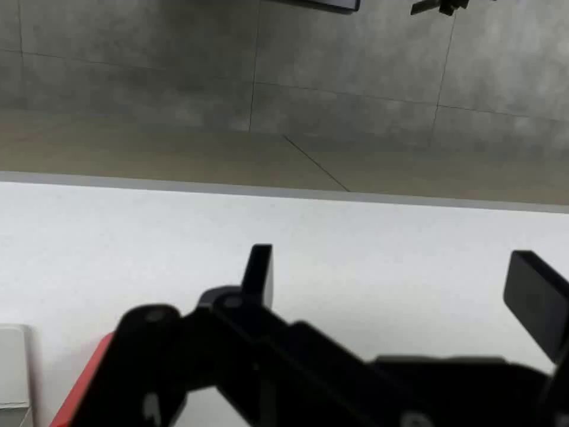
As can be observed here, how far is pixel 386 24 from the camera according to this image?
4.076 ft

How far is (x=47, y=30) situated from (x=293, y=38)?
0.631 m

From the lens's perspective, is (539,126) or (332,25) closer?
(332,25)

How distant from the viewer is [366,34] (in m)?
1.243

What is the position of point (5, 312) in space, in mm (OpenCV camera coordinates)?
(-290, 104, 473)

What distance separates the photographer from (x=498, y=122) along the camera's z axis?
1.373 metres

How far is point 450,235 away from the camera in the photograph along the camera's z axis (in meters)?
0.523

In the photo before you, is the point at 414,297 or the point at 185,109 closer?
the point at 414,297

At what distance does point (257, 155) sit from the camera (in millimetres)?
709

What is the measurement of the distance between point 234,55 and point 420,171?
72.8 centimetres

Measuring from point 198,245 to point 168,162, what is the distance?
0.161m

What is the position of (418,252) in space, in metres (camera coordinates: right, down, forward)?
(0.164, 0.048, 0.525)

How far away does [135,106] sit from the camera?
122.6 cm

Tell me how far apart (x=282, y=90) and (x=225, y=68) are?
169 mm

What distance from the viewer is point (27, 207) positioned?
0.445 meters

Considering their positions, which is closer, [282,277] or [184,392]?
[184,392]

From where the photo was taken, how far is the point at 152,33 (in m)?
1.179

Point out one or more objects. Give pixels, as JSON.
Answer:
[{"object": "cup", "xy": [76, 398]}]
